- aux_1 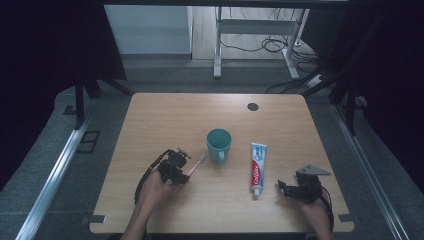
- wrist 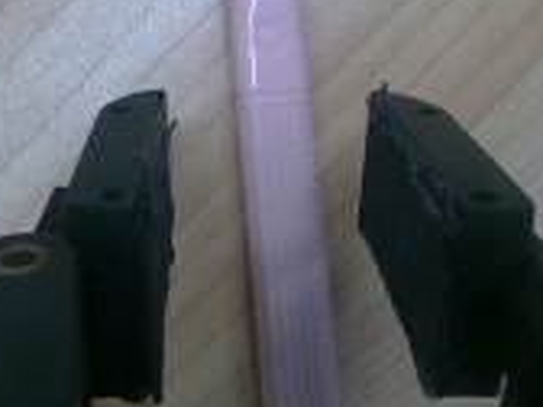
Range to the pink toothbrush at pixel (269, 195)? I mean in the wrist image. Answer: 0.123 metres
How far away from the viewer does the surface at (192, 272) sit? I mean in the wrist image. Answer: 0.122 metres
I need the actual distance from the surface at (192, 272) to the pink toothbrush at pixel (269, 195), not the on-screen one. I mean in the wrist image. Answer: 0.019 metres
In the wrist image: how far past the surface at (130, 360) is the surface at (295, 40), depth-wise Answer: 0.042 metres
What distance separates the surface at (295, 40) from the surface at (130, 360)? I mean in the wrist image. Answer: 0.066 metres
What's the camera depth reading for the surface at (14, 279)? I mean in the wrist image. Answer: 0.069 metres
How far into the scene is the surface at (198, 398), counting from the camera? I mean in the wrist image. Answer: 0.123 metres
